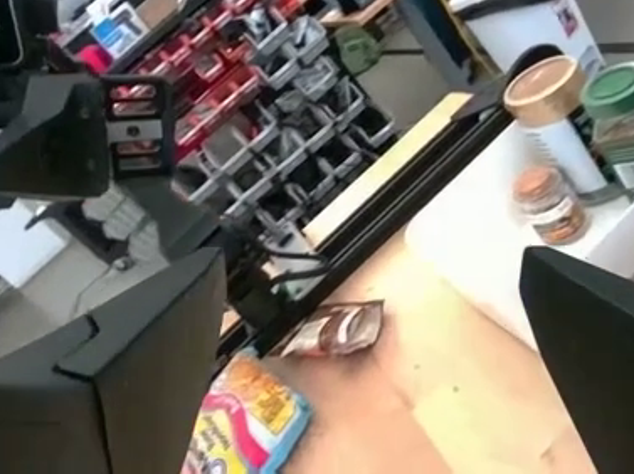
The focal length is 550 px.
Prompt: Measured only along the gripper's pointing direction, how far away from the fingertips is the green-lidded jar?
Options: 6.3 inches | 9.5 inches | 2.8 inches | 4.2 inches
Response: 9.5 inches

Prompt: Along the approach vector, what's the offset from the TCP to the cork lid at (542,94)?
Options: 11.7 inches | 17.1 inches
Response: 11.7 inches

Prompt: The cork lid at (542,94), left of the hand or right of it?
Options: left | right
Response: right

Prompt: Before grasping the green-lidded jar, does the gripper need to go left?
Options: Yes | No
Response: No

